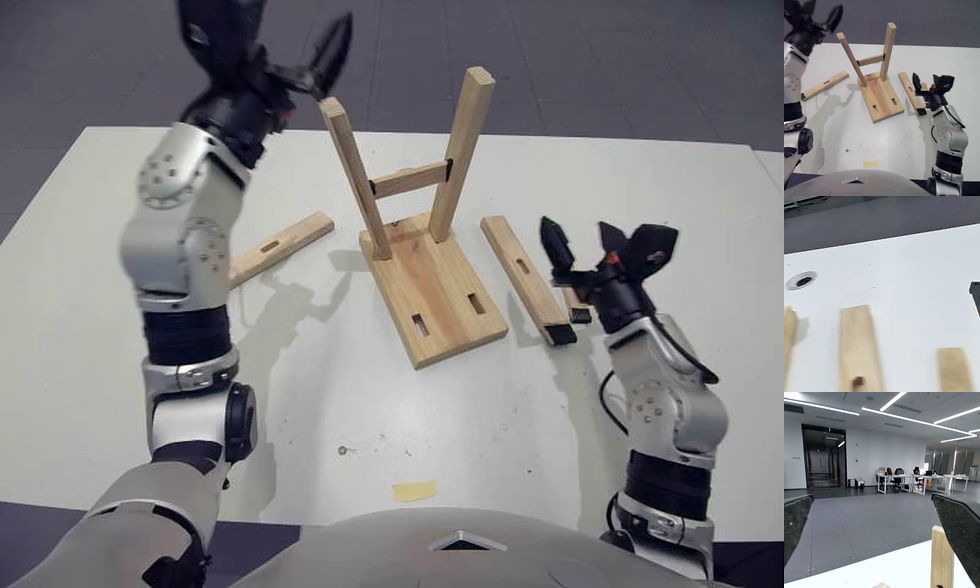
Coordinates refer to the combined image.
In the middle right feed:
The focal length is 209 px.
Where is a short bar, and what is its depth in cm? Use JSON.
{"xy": [960, 385], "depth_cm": 15.8}
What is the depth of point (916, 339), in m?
0.21
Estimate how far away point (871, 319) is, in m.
0.22
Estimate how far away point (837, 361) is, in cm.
21.3
